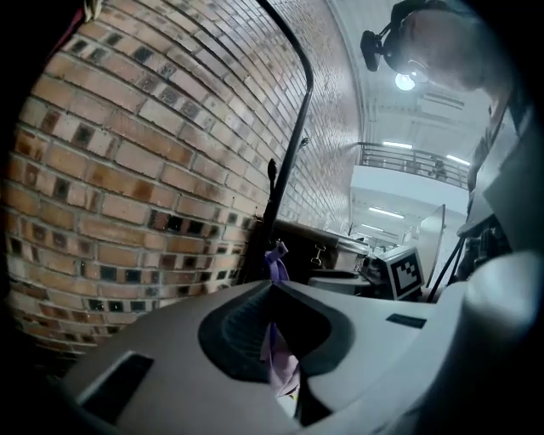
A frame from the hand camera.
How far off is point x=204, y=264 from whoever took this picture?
42.4 cm
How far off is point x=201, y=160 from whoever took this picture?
33.0 cm
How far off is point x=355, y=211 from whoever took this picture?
467.8 cm
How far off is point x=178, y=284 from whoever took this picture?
35.2 cm
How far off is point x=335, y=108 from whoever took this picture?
110.3 cm
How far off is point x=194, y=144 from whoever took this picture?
30.1 cm
